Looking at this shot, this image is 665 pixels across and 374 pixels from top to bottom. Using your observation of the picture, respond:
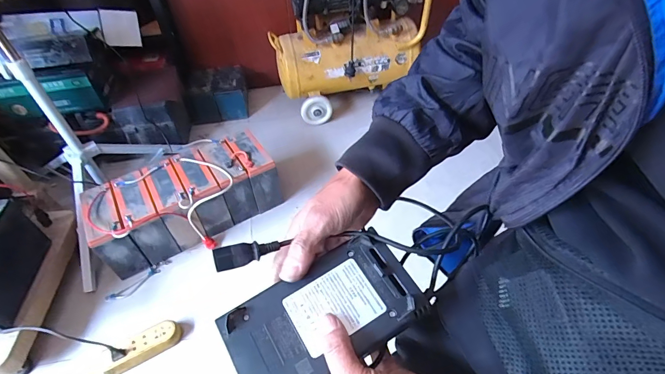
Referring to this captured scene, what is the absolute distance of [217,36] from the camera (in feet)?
4.425

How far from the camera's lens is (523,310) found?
28.2cm

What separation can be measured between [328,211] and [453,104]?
0.562 ft

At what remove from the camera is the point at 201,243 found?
93.0cm

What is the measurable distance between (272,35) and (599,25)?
3.861 feet

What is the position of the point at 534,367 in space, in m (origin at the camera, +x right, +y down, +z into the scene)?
(0.153, 0.137, 0.270)

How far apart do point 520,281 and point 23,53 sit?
121.8 centimetres

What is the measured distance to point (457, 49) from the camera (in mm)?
369

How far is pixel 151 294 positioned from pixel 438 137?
2.601ft

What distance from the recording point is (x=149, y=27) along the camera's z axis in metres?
1.177

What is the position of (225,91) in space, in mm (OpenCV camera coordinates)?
(-374, -334, 1248)

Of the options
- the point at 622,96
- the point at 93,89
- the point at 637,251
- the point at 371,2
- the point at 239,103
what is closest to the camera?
the point at 622,96

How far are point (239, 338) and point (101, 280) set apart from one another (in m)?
0.746

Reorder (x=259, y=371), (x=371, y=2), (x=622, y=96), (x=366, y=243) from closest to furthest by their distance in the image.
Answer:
1. (x=622, y=96)
2. (x=259, y=371)
3. (x=366, y=243)
4. (x=371, y=2)

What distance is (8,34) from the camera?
39.50 inches

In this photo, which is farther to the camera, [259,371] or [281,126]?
[281,126]

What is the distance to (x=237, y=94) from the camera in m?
1.257

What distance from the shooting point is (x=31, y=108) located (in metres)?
1.000

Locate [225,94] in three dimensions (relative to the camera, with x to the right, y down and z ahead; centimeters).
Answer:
(-37.5, -32.3, 125.0)

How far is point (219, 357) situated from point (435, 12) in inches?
51.22

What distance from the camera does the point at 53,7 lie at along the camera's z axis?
1046 millimetres

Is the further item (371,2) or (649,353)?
(371,2)

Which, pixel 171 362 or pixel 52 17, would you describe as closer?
pixel 171 362
